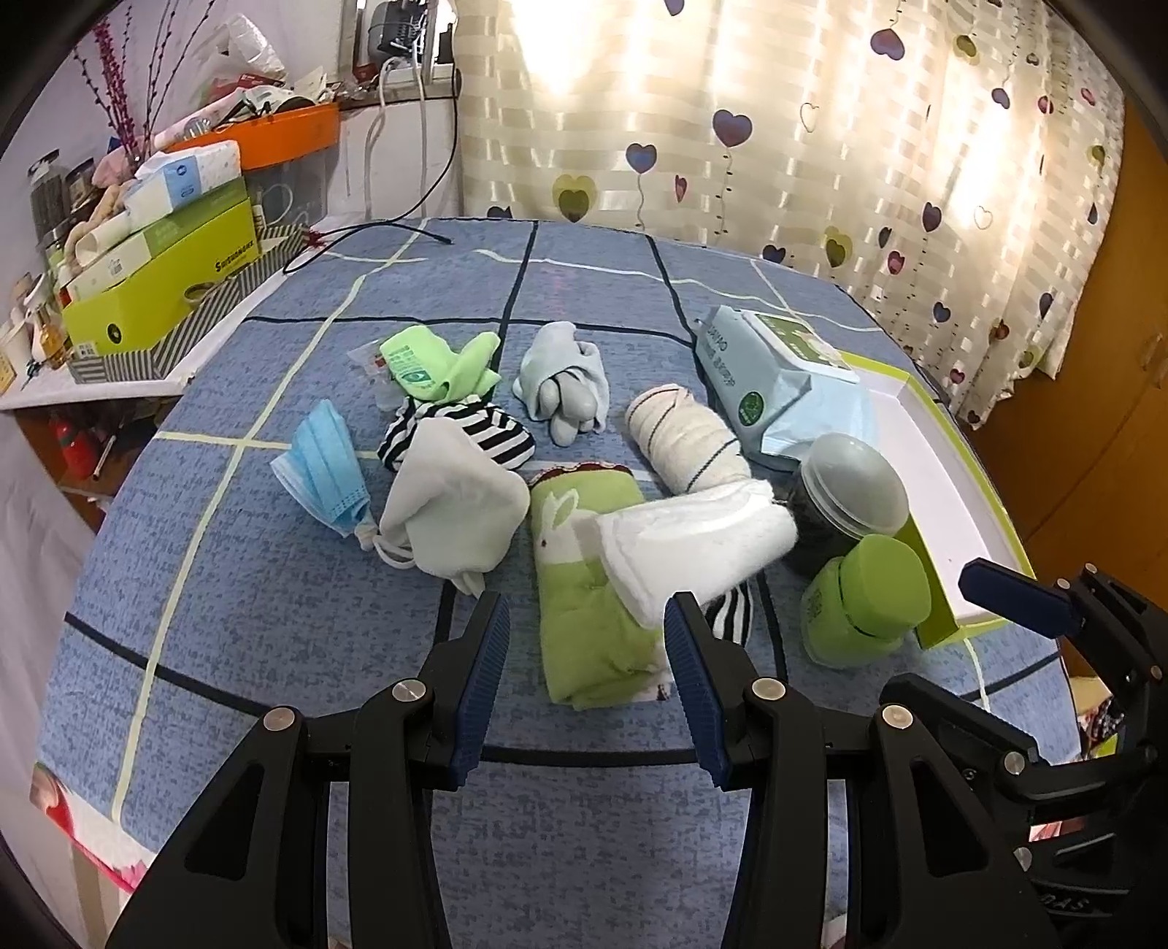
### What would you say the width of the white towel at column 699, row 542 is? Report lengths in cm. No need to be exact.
~5 cm

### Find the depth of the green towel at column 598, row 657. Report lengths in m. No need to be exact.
~0.16 m

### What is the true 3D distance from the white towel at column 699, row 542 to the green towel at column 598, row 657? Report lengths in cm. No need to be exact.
~6 cm

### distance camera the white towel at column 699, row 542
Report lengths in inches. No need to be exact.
~7 in

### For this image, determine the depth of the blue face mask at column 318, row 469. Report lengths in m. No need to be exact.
~0.20 m

